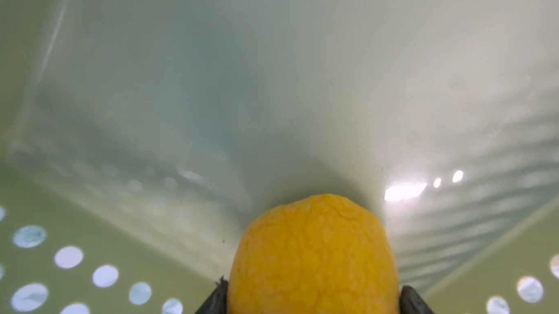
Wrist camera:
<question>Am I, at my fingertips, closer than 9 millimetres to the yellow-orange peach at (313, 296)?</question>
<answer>No.</answer>
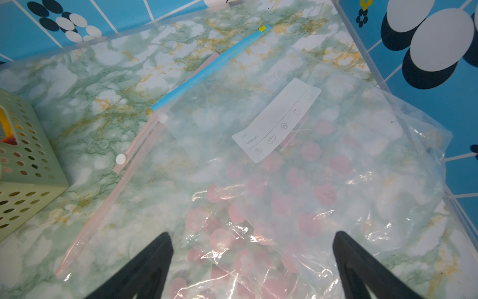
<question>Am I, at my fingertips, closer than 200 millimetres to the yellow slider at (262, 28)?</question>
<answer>No.</answer>
